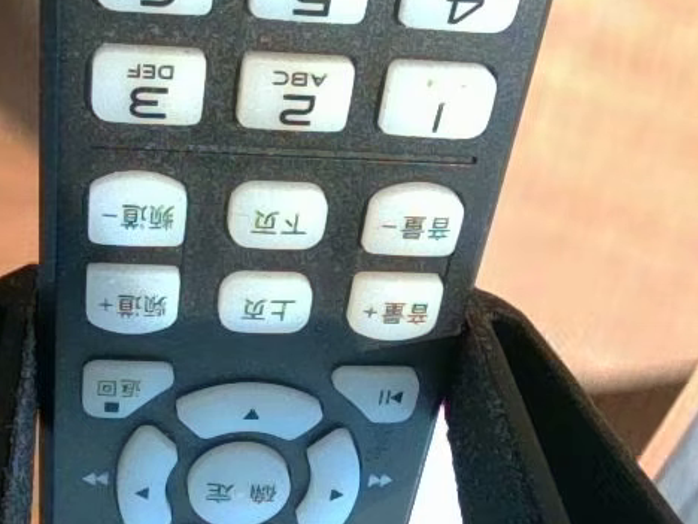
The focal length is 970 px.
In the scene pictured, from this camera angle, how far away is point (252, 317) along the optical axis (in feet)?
0.39

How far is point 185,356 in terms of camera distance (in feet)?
0.39

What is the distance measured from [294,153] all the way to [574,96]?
4.61 inches

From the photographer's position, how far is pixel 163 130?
10.7cm

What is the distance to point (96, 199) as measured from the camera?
0.354 ft

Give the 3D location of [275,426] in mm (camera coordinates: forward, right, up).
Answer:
(125, -10, -21)

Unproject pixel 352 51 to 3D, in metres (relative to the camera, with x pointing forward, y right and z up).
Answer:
(0.108, 0.000, 0.022)

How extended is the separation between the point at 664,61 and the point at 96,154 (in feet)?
0.49

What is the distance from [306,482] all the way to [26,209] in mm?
104

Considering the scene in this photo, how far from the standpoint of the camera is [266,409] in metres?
0.12

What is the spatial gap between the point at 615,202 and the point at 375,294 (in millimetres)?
127

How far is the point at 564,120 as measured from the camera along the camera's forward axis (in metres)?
0.22

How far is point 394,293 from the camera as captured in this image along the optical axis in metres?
0.12

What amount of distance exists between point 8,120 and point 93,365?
0.09m

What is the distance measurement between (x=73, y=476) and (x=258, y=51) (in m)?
0.06

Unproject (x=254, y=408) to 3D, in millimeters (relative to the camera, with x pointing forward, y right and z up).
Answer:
(123, -12, -19)

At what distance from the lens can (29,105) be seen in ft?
0.62

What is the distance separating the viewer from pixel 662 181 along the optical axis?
0.24 metres
